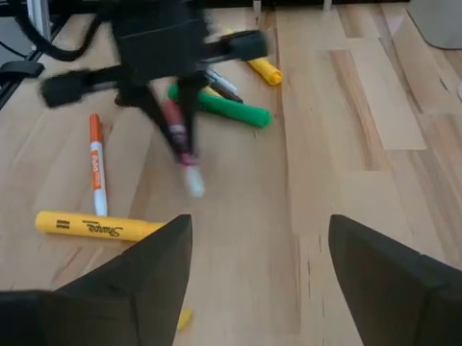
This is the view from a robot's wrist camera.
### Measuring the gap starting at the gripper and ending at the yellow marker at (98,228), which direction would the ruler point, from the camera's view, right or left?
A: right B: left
B

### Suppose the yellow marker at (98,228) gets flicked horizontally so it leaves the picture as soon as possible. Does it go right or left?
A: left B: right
A

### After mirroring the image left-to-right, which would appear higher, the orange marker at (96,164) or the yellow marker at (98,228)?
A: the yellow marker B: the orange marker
B

